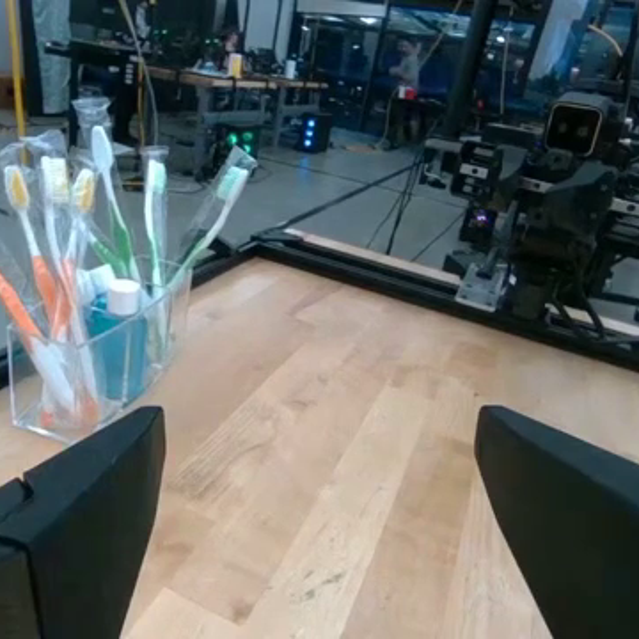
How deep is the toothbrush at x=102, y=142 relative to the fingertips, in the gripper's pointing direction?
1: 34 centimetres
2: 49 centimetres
1
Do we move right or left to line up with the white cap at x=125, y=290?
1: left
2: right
1
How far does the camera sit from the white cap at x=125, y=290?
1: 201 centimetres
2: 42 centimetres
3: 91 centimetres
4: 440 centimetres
2
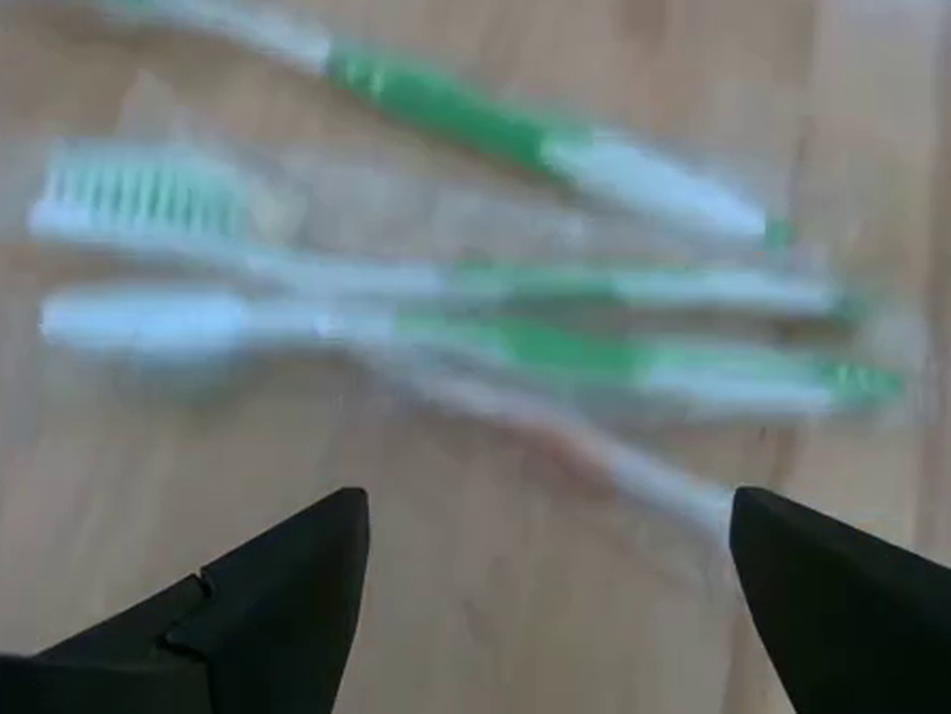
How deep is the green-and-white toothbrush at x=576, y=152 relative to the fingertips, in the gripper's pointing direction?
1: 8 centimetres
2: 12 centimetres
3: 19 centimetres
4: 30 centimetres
1
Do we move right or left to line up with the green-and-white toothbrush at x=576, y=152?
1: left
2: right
2
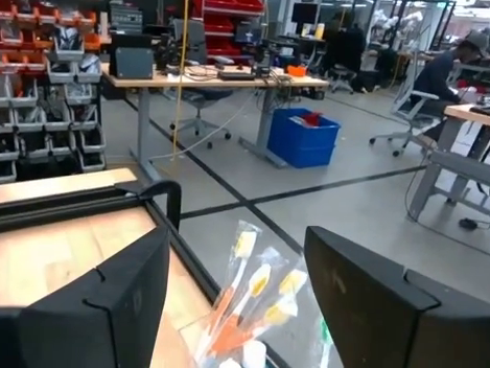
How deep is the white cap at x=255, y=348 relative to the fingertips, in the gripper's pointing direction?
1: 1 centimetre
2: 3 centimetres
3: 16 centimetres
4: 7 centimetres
3
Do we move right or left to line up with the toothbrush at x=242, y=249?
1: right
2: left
1
